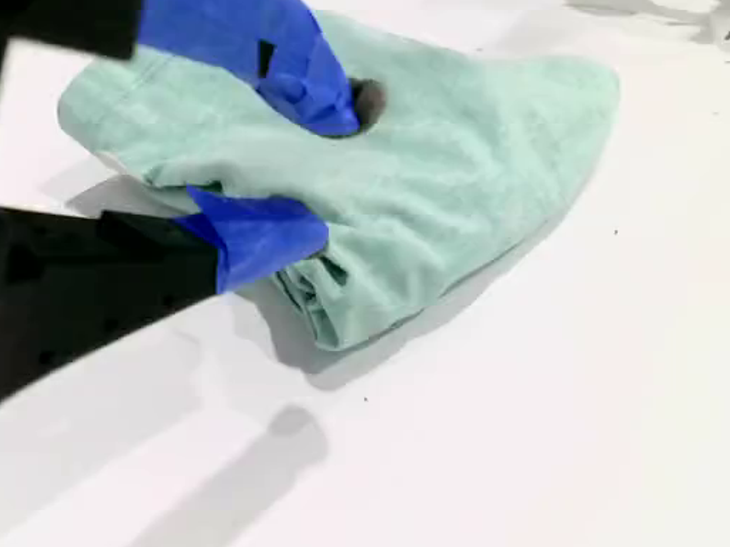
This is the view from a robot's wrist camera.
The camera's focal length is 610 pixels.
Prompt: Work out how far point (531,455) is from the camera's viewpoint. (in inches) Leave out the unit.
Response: 5.4

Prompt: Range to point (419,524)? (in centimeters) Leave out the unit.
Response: 12.9

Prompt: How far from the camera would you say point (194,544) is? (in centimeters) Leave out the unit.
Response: 12.9

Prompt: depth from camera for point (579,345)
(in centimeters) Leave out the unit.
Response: 15.9

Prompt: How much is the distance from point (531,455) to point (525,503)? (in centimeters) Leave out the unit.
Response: 1.2

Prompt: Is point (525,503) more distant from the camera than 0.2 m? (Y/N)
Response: N

